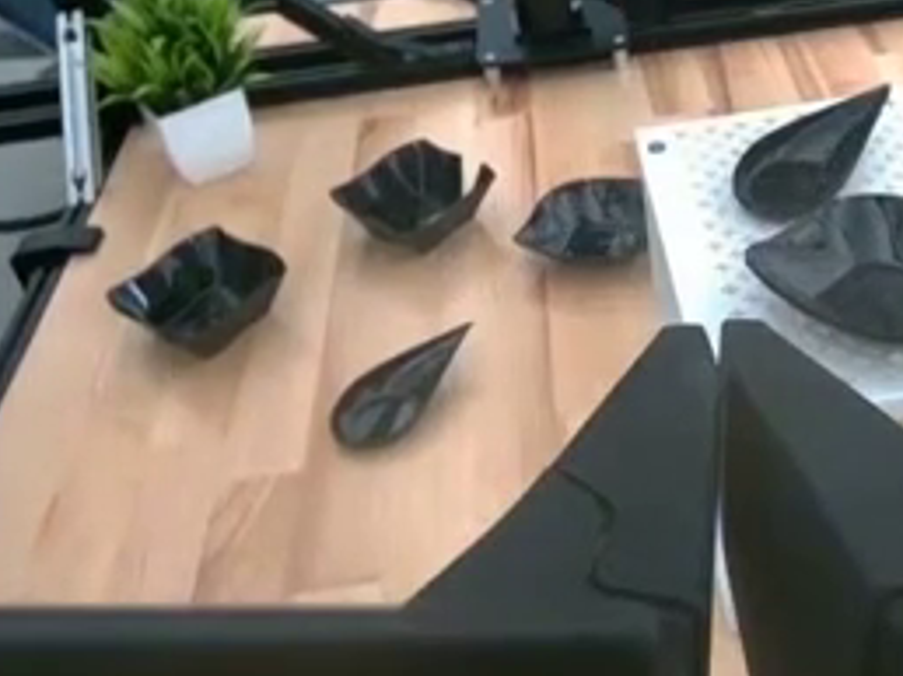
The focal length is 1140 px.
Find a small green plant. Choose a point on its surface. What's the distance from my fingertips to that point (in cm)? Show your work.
Where the fingertips would meet: pixel (719, 367), depth ≈ 10.9 cm
Small green plant: pixel (173, 61), depth ≈ 78.7 cm
Forward = object depth - fingertip depth = 78.7 - 10.9 = 67.8 cm
Right of the fingertips ≈ -31.2 cm
Down from the fingertips ≈ -9.6 cm
Total distance = √(forward² + right² + down²) = √(67.8² + (-31.2)² + (-9.6)²) = 75.2 cm
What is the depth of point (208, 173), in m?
0.840
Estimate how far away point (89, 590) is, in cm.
55.1
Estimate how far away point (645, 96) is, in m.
0.892
